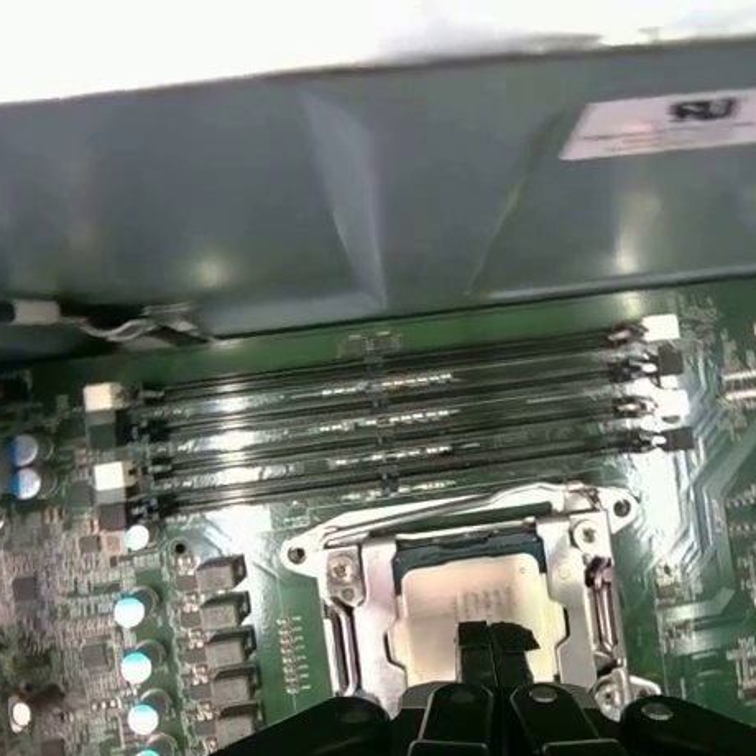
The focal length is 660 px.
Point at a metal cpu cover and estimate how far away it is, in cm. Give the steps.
Pixel: (516, 554)
Endpoints: (321, 602), (617, 599)
Span in pixels = sqrt((617 - 321)^2 + (602 - 599)^2) = 296 px
Actual span: about 8.3 cm
Distance from the camera = focal length * actual span / span in pixels = 660 * 8.3 / 296 = 18.5 cm
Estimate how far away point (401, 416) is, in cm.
18.6
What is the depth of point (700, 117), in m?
0.080
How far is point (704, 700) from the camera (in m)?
0.192
